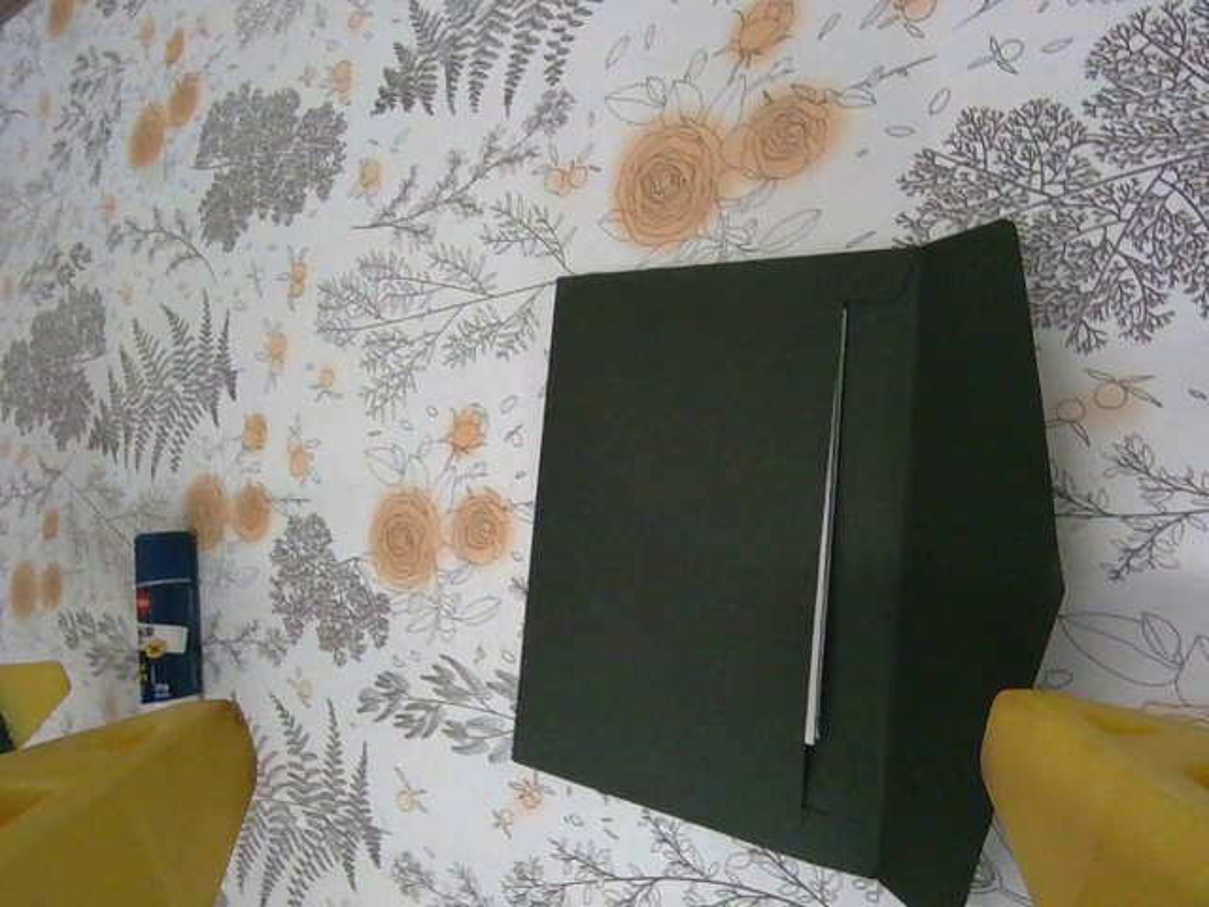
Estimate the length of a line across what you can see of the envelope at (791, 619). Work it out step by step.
Actual size ≈ 17.5 cm
Opposite edges: (771, 849), (825, 255)
Size in pixels = √((825 − 771)² + (849 − 255)²) = 596 px
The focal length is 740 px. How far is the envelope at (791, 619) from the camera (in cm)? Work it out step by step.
Depth = focal length × actual size / size in pixels = 740 × 17.5 / 596 = 21.7 cm
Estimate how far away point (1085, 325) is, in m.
0.18
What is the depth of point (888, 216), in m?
0.21
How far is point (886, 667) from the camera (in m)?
0.20
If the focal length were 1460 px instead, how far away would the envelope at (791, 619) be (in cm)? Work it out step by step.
Depth = focal length × actual size / size in pixels = 1460 × 17.5 / 596 = 42.9 cm
